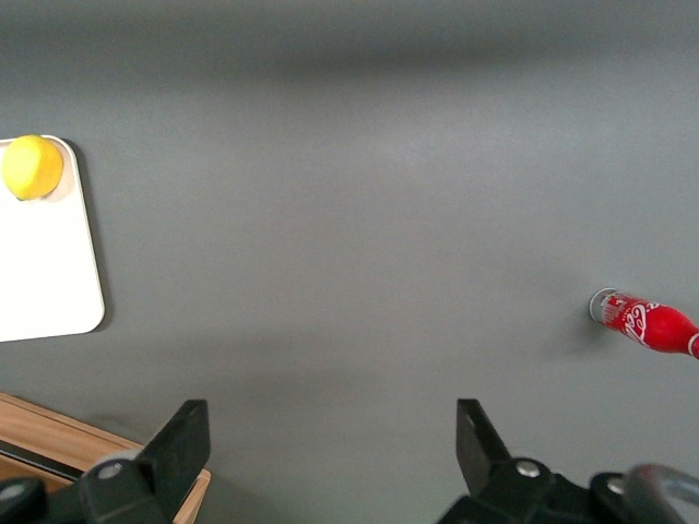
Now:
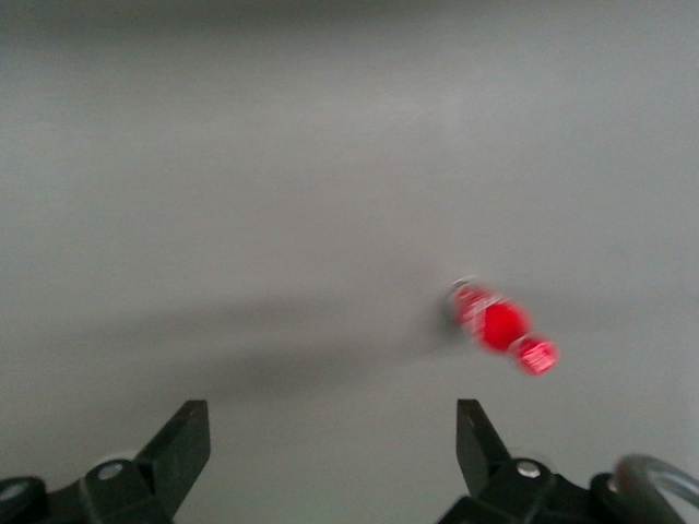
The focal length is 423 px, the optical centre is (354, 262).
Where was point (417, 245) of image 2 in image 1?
[570, 255]
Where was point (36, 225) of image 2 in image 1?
[254, 225]
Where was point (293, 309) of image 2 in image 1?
[457, 307]
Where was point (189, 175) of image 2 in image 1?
[381, 188]
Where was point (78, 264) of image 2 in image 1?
[282, 259]
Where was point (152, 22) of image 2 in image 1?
[363, 64]
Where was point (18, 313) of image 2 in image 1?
[231, 298]
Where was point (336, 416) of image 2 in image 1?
[487, 406]
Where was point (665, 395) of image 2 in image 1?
out of view
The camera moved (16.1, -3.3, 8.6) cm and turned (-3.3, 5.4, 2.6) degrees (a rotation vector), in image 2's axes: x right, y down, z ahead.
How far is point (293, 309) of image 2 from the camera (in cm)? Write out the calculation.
In image 1: (457, 307)
Lens distortion: small
Corrected for the turn = (457, 307) rotated by (3.3, -5.4, -2.6) degrees = (417, 278)
Shift in x = 417 - 293 = 124 px
Pixels from centre = 417 - 354 = 63 px
Depth = (focal length * move right - pixels from centre * move ahead) / shift = (423 * 16.1 - 63 * 8.6) / 124 = (6810.3 - 541.8) / 124 = 6268.5 / 124 = 50.6 cm
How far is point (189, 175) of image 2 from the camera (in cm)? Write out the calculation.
In image 1: (381, 188)
Lens distortion: small
Corrected for the turn = (381, 188) rotated by (3.3, -5.4, -2.6) degrees = (337, 162)
Shift in x = 337 - 189 = 148 px
Pixels from centre = 337 - 354 = -17 px
Depth = (focal length * move right - pixels from centre * move ahead) / shift = (423 * 16.1 - (-17) * 8.6) / 148 = (6810.3 - (-146.2)) / 148 = 6956.5 / 148 = 47.0 cm
